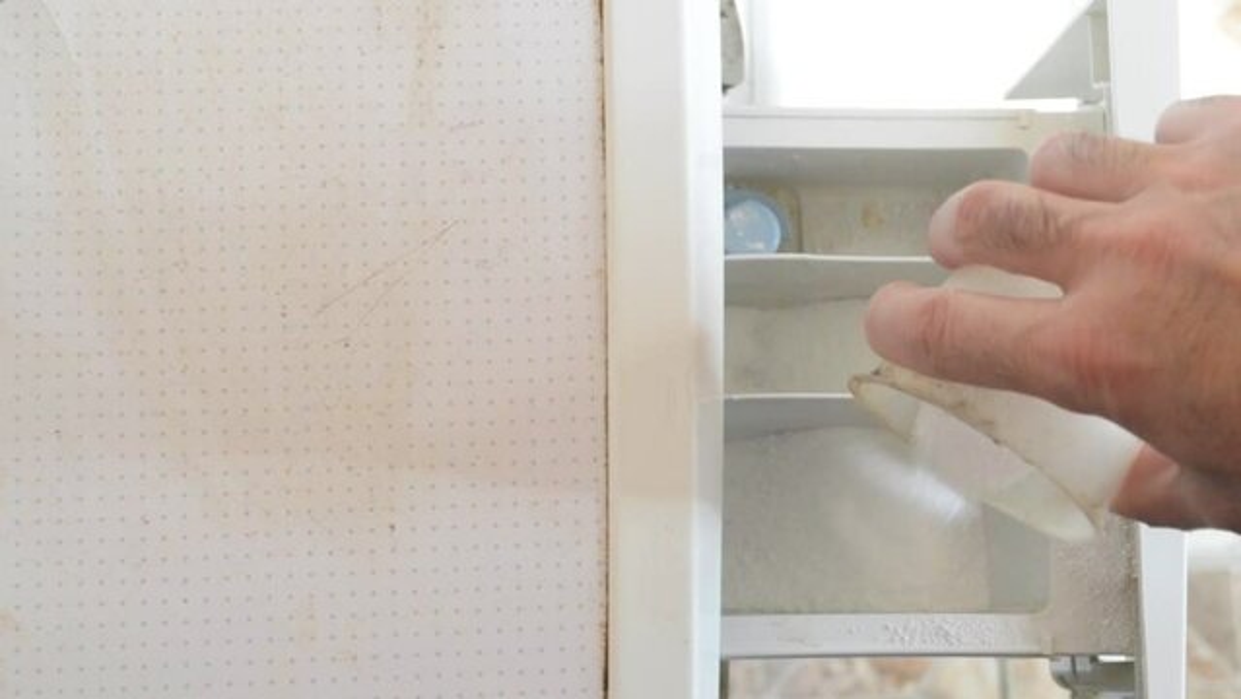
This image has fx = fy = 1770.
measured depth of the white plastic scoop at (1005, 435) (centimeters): 49.5
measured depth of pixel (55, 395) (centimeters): 50.2
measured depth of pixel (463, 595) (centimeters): 50.3
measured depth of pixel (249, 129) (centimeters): 51.0
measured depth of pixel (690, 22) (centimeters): 52.0
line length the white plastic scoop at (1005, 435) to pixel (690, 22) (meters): 0.150
